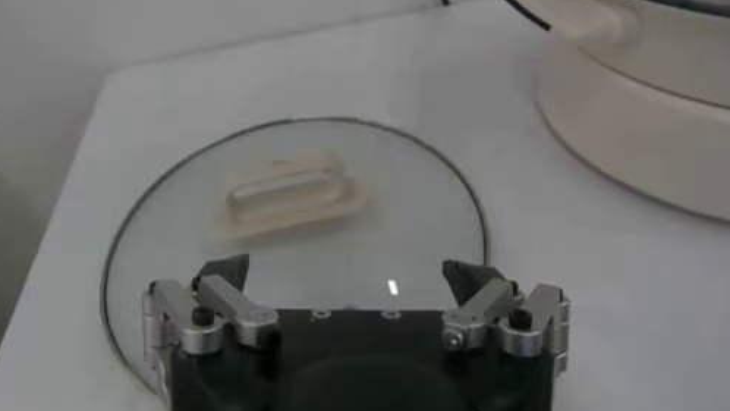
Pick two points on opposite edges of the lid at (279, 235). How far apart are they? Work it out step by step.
True span ≈ 28.2 cm
Edges: (102, 282), (470, 186)
Span in pixels = √((470 - 102)² + (282 - 186)²) = 380 px
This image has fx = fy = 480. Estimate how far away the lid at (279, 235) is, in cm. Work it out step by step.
Depth = focal length × true span / span in pixels = 480 × 28.2 / 380 = 35.6 cm
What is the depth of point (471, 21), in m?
0.60
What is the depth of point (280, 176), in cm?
31.8
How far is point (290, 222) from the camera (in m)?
0.33
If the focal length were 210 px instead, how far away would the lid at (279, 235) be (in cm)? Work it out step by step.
Depth = focal length × true span / span in pixels = 210 × 28.2 / 380 = 15.6 cm
